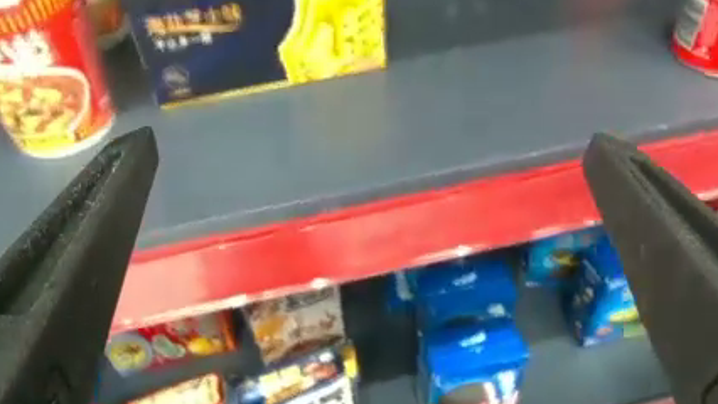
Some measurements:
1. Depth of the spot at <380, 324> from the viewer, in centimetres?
71.1 centimetres.
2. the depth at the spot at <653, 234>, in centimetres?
10.1 centimetres.
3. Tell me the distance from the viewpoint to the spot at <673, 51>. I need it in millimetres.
385 millimetres.
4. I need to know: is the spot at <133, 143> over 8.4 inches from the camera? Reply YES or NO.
NO.
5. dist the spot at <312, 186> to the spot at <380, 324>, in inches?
17.4 inches.
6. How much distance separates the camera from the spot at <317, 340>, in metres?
0.640 metres.
